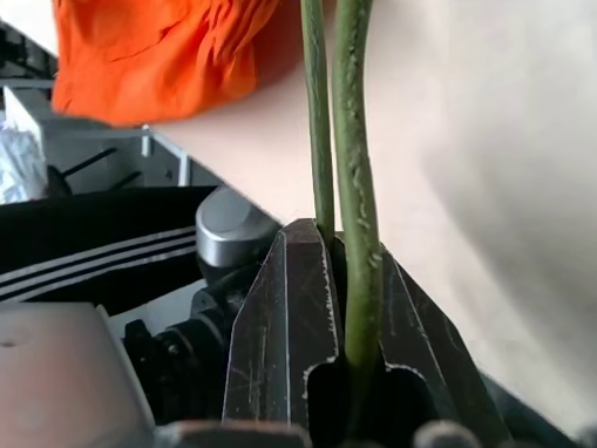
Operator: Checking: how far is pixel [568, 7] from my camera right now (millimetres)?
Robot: 99
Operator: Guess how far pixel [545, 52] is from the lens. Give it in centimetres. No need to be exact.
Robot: 10
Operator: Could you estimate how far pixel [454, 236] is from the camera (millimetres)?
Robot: 133
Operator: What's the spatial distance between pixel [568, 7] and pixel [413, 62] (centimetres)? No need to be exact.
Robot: 4
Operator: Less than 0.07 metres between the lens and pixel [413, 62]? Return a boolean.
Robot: false
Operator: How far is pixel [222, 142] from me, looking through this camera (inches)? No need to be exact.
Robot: 8
